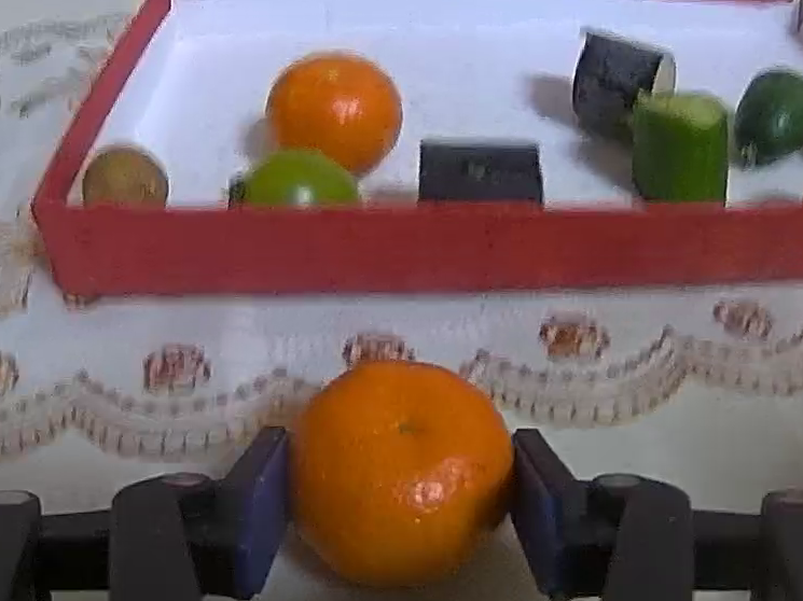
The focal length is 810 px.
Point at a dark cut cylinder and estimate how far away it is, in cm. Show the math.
Position in the image: (613, 70)
Endpoints: (611, 138), (633, 39)
Size in the image = sqrt((633 - 611)**2 + (138 - 39)**2) = 101 px
Physical size ~ 3.6 cm
Depth = focal length * physical size / size in the image = 810 * 3.6 / 101 = 28.9 cm
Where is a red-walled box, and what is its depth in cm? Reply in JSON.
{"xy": [475, 41], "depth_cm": 33.6}
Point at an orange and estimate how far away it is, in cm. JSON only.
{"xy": [403, 459], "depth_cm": 12.7}
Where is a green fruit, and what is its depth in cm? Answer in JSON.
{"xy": [780, 109], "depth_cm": 26.0}
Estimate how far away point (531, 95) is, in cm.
30.4
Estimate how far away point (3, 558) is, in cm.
7.7
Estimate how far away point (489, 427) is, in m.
0.14
